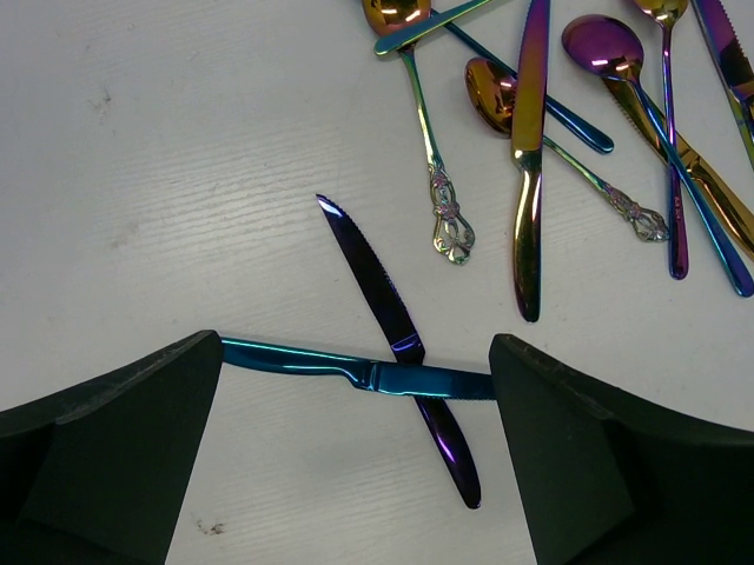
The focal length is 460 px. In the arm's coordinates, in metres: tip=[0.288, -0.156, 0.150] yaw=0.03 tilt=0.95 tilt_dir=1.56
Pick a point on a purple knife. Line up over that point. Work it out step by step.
Purple knife: at (383, 294)
Spot straight below the gripper: (351, 330)
Gap right in the image ~ 0.019 m
Gap up in the image ~ 0.022 m
Image right, in the arm's axes = (cos(yaw), sin(yaw)) = (cos(0.03), sin(0.03)) = (1.000, 0.030)
Image up, in the arm's axes = (-sin(yaw), cos(yaw)) = (-0.030, 1.000)
Move = gap right * image right + gap up * image up = 0.019 * (1.000, 0.030) + 0.022 * (-0.030, 1.000) = (0.018, 0.023) m
Goal = tip + move = (0.288, -0.156) + (0.018, 0.023) = (0.306, -0.133) m
Distance to move = sqrt(0.018**2 + 0.023**2) = 0.029 m
Lined up before moving (within 0.02 m)? 0.029 >= 0.02, so no
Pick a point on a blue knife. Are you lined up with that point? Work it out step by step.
Blue knife: at (354, 374)
Spot straight below the gripper: (351, 330)
Gap right in the image ~ 0.001 m
Gap up in the image ~ -0.027 m
Image right, in the arm's axes = (cos(yaw), sin(yaw)) = (cos(0.03), sin(0.03)) = (1.000, 0.030)
Image up, in the arm's axes = (-sin(yaw), cos(yaw)) = (-0.030, 1.000)
Move = gap right * image right + gap up * image up = 0.001 * (1.000, 0.030) + (-0.027) * (-0.030, 1.000) = (0.002, -0.027) m
Goal = tip + move = (0.288, -0.156) + (0.002, -0.027) = (0.290, -0.183) m
Distance to move = sqrt(0.002**2 + (-0.027)**2) = 0.027 m
Lined up (within 0.02 m)? 0.027 >= 0.02, so no
